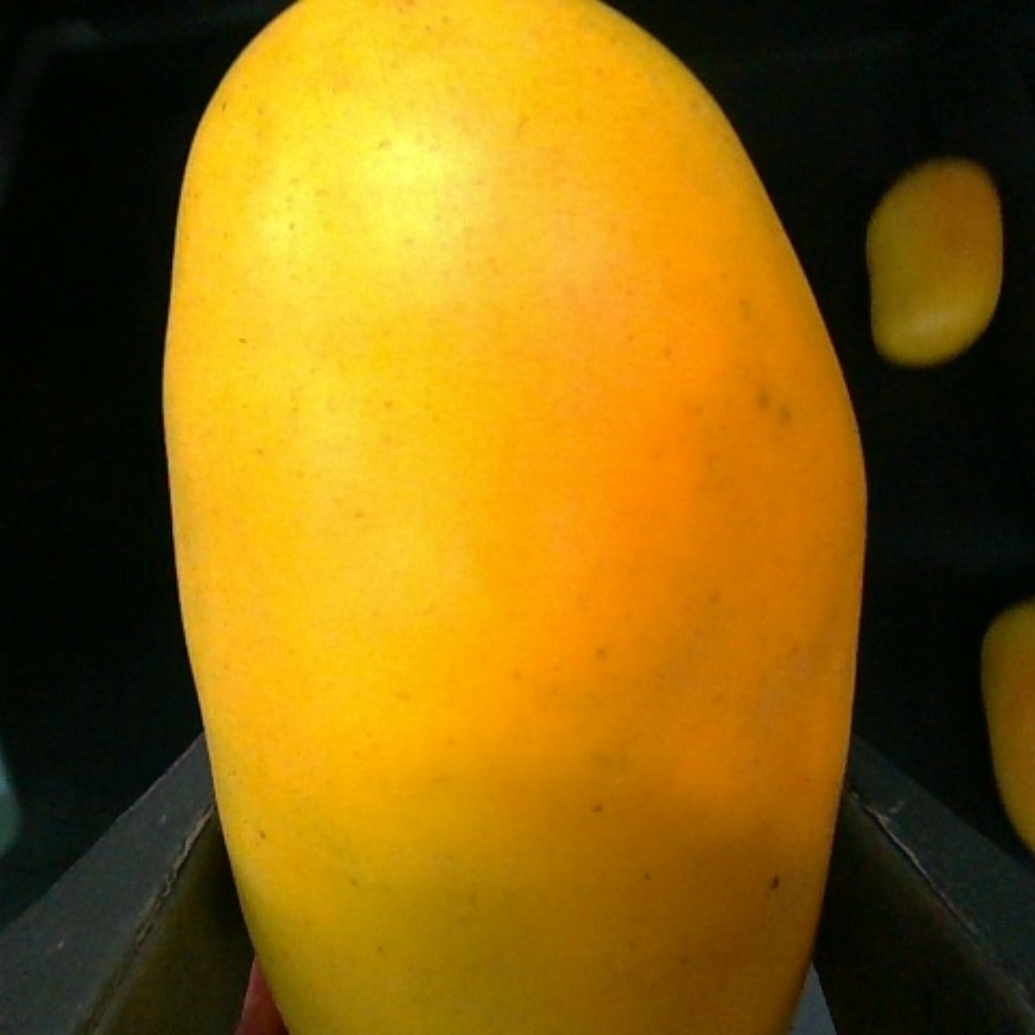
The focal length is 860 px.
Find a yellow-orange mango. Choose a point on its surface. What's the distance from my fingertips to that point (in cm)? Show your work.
Where the fingertips would meet: at (523, 720), depth ~ 10.0 cm
Yellow-orange mango: at (509, 518), depth ~ 5.9 cm
Ahead = object depth - fingertip depth = 5.9 - 10.0 = -4.1 cm
Right of the fingertips ~ -0.4 cm
Down from the fingertips ~ -2.3 cm
Straight-line distance = sqrt(ahead**2 + right**2 + down**2) = sqrt((-4.1)**2 + (-0.4)**2 + (-2.3)**2) = 4.7 cm
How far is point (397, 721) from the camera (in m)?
0.060
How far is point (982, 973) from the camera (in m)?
0.064
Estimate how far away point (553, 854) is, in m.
0.061
